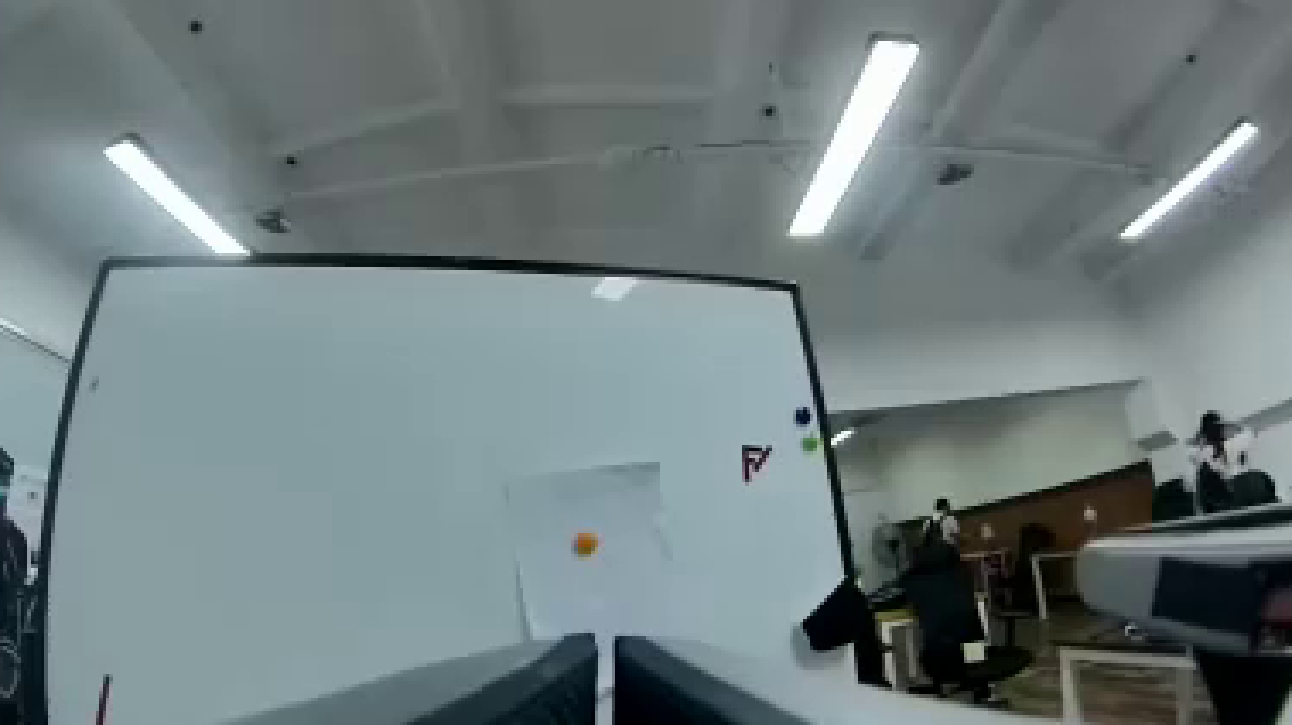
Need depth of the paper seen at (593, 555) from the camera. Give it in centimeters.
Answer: Looks like 69.2 centimeters.
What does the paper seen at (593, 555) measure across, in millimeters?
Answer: 217 millimeters wide.
